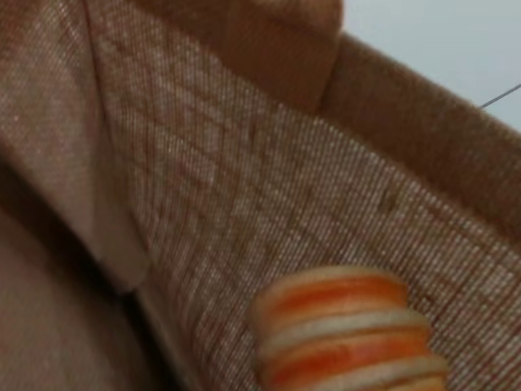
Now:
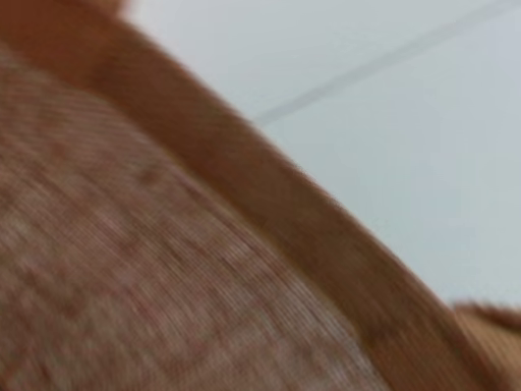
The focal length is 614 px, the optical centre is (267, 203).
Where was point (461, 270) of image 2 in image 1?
out of view
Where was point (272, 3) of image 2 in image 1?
[443, 29]
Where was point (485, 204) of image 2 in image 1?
out of view
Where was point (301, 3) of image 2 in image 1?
[475, 26]
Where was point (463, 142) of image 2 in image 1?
out of view
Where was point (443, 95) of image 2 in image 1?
out of view
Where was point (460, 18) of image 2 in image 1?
out of view
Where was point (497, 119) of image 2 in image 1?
out of view
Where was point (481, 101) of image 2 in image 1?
out of view
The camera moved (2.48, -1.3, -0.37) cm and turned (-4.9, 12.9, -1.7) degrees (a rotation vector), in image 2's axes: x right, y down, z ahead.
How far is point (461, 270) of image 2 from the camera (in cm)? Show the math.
Same point in image 1: out of view, so can't triangulate
Depth by eye: about 39.8 cm
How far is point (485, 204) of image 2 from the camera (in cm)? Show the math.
Same point in image 1: out of view, so can't triangulate
Depth by eye: about 41.7 cm
